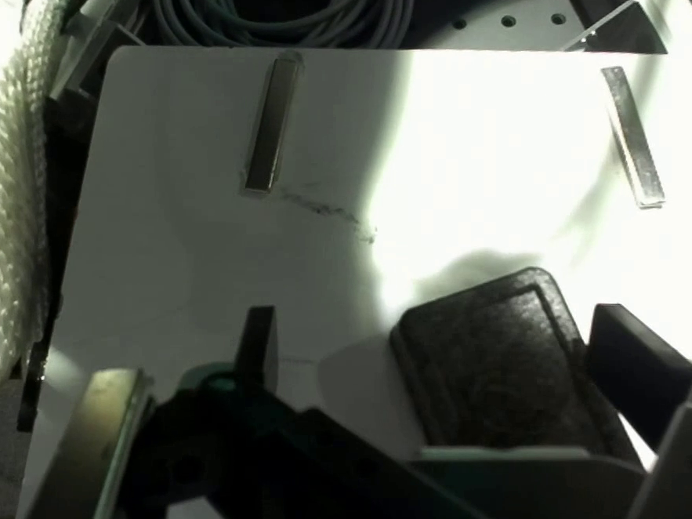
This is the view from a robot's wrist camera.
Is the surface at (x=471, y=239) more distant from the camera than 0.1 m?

yes

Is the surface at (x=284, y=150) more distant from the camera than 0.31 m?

no

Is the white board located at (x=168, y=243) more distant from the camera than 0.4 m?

no

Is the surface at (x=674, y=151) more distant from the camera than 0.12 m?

yes

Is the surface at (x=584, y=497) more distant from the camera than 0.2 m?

no

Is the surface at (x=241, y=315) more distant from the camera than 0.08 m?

yes

